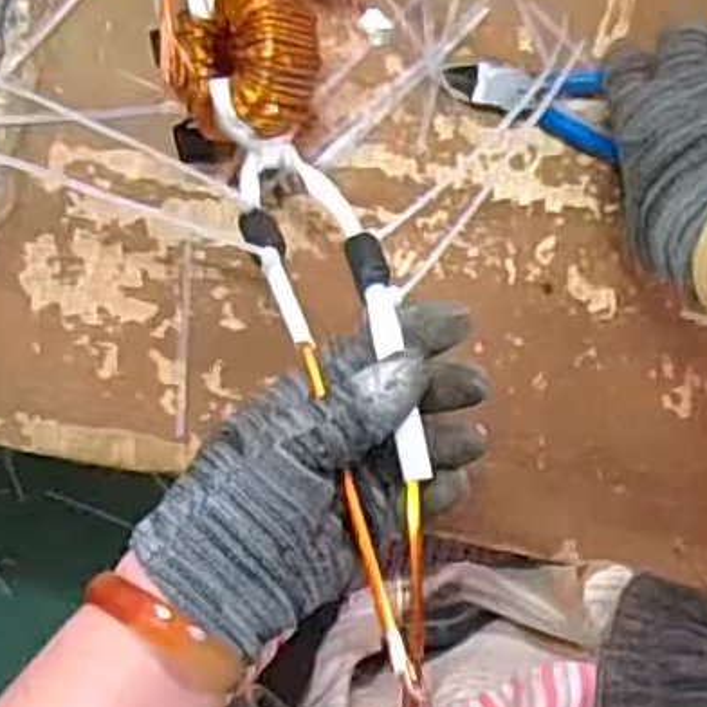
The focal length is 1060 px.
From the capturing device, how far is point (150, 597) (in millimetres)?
349

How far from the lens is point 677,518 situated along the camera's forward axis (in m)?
0.54

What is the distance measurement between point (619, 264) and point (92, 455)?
0.928ft

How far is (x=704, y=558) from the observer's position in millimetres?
540

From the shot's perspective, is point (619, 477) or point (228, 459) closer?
point (228, 459)

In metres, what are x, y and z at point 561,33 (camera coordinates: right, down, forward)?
(0.103, -0.157, 0.532)

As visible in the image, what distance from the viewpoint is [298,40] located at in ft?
1.55

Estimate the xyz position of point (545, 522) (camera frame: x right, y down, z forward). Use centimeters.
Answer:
(10.0, 8.8, 54.2)

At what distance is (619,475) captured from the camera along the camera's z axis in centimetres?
54.1

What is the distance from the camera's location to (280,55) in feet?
1.53

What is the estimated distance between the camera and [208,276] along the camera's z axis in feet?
1.77

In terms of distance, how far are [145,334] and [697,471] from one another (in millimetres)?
291

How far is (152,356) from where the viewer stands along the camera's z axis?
21.21 inches

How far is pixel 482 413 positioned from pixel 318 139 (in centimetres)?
15.9

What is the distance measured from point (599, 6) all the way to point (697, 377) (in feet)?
0.63

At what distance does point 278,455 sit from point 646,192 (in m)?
0.21

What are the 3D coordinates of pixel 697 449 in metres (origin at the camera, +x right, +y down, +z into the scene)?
(0.178, 0.050, 0.540)

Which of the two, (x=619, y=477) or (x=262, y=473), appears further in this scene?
(x=619, y=477)

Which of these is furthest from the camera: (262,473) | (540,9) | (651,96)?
(540,9)

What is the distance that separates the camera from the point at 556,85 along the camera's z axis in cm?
53.4

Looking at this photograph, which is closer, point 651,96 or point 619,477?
point 651,96

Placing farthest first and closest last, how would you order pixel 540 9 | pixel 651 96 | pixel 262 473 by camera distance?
pixel 540 9
pixel 651 96
pixel 262 473

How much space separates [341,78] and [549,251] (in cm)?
13.4
